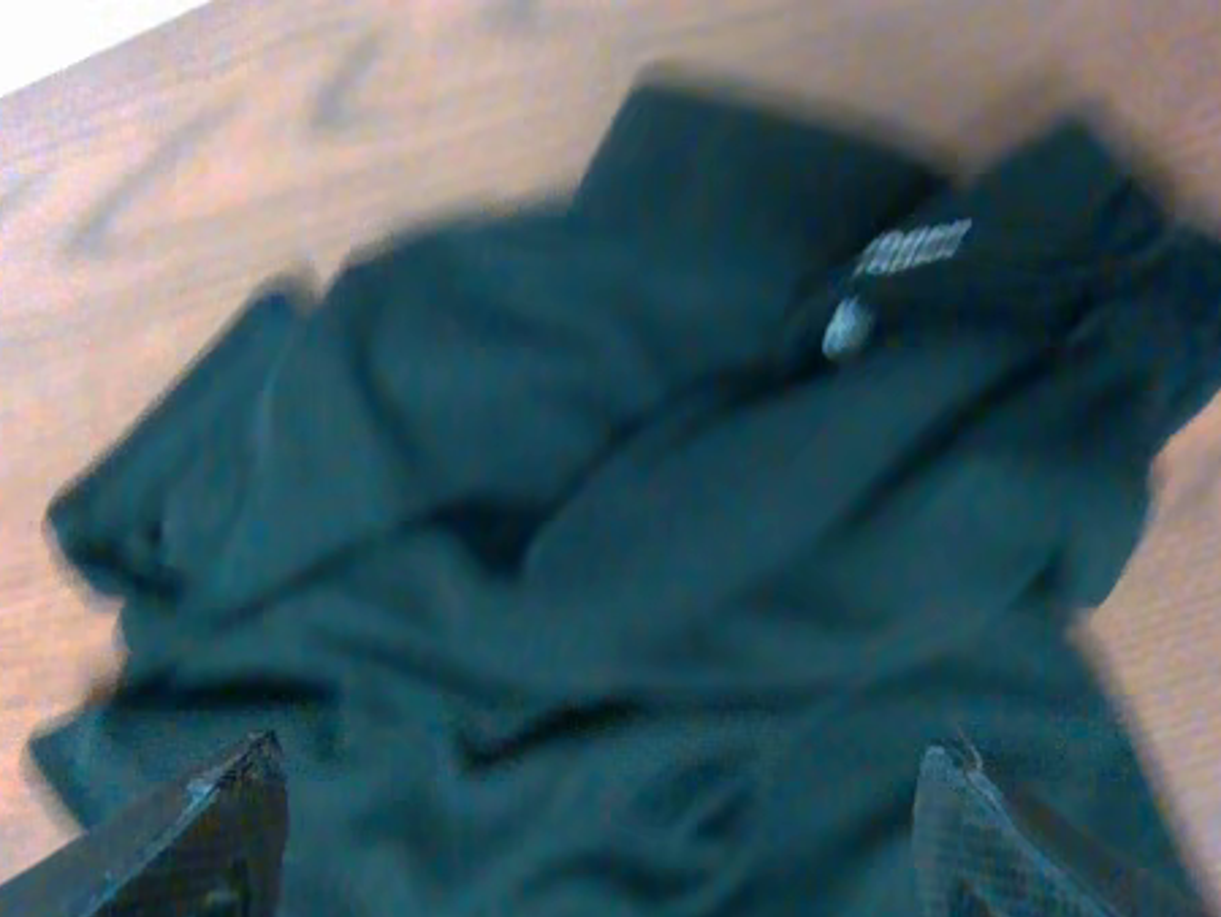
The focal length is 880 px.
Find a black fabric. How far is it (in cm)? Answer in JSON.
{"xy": [606, 565], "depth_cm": 31.3}
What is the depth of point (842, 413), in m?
0.29
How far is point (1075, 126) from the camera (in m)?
0.30
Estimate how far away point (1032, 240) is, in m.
0.28
